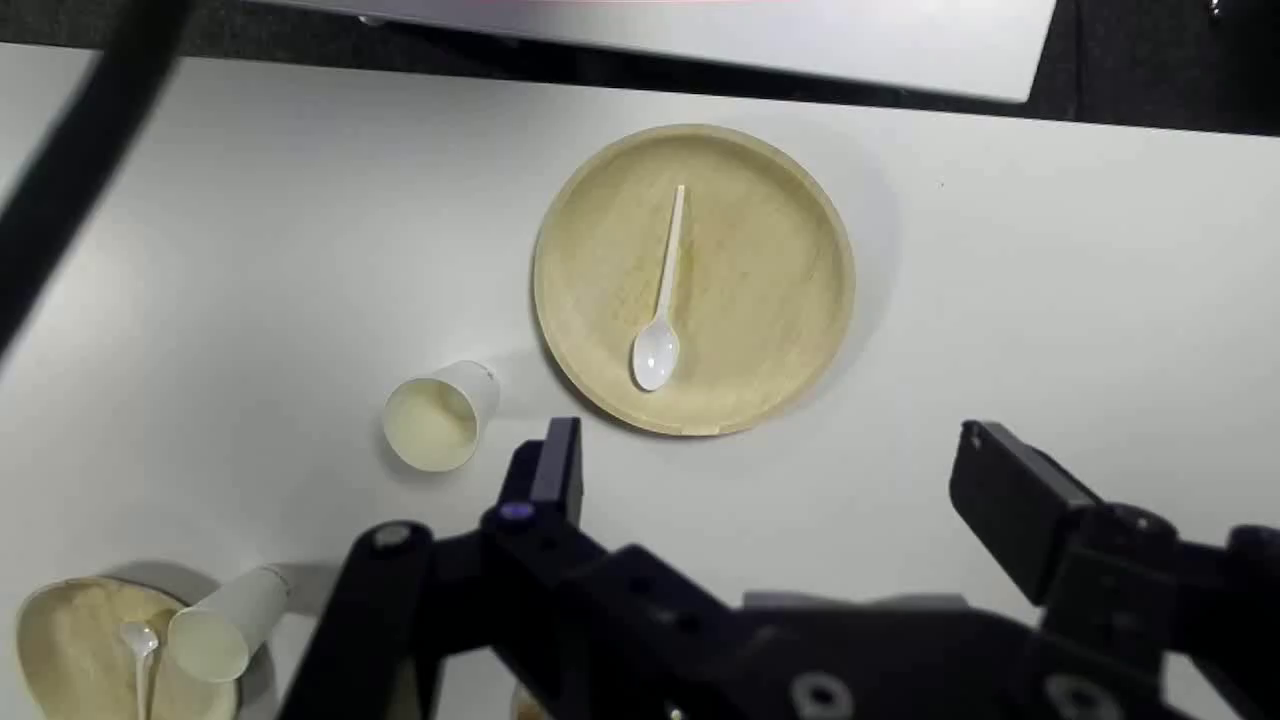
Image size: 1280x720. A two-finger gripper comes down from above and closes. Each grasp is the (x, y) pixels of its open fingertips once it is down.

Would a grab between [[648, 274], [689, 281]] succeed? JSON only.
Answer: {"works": true}

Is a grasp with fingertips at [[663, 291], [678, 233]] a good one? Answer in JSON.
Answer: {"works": false, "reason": "too_narrow"}

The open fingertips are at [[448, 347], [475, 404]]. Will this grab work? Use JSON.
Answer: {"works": false, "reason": "finger_hits_object"}

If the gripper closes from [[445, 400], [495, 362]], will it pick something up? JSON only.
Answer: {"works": true}

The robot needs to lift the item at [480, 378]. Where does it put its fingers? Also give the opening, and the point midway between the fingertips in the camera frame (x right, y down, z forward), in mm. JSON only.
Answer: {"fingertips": [[443, 363], [497, 414]], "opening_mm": 59, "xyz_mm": [-127, 24, 546]}

